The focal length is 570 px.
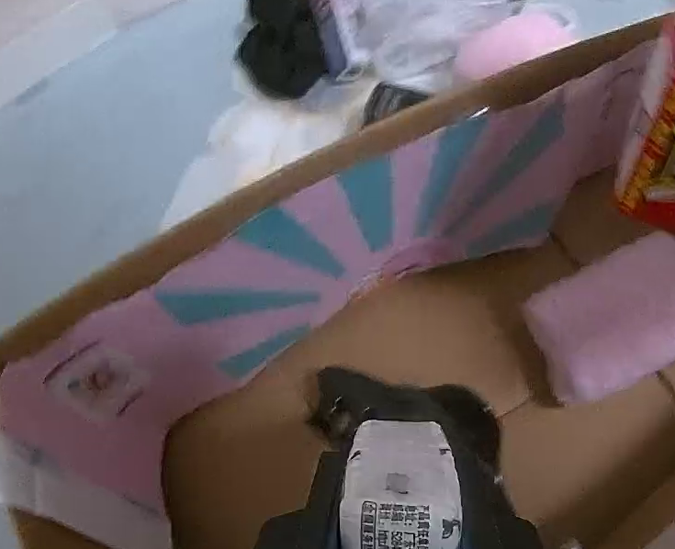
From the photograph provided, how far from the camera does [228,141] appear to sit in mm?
299

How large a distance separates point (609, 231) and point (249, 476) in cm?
18.8

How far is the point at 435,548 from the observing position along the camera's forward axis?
0.273 feet

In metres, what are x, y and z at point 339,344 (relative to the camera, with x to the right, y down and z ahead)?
(0.001, 0.028, 0.228)

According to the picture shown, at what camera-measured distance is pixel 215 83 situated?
32.3cm

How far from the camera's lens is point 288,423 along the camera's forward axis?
0.216 meters

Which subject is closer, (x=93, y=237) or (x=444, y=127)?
(x=444, y=127)

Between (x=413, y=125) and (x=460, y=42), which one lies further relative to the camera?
(x=460, y=42)

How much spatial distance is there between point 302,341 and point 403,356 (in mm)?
41

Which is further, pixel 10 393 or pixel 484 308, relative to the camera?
pixel 484 308

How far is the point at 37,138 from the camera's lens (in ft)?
1.062

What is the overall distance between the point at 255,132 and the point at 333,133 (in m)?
0.042

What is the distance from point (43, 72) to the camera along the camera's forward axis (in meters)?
0.340

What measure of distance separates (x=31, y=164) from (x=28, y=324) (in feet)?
0.692

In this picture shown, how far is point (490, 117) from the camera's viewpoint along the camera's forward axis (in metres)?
0.169

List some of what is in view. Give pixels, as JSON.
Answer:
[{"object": "pink-and-teal printed sheet", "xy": [308, 282]}]

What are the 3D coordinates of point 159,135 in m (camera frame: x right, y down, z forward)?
(-0.102, -0.081, 0.308)

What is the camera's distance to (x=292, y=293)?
0.642 feet
